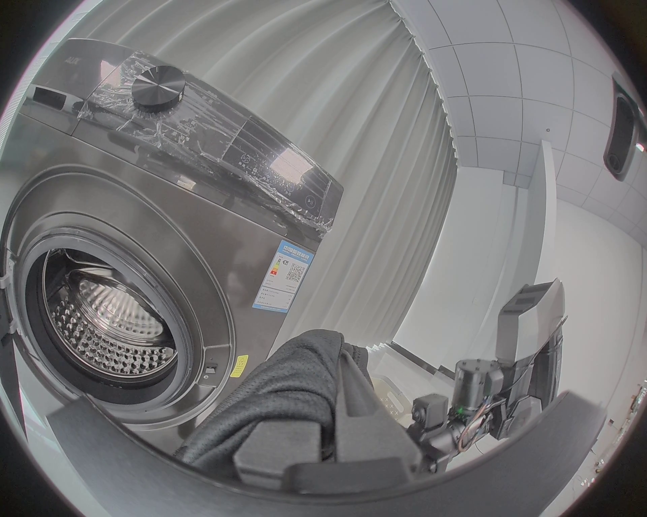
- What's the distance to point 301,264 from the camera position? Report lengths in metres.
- 0.28m
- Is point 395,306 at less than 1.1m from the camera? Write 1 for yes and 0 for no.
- 0
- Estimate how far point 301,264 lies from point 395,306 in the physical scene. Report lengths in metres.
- 1.83m
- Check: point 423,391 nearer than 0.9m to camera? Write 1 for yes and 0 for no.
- 0
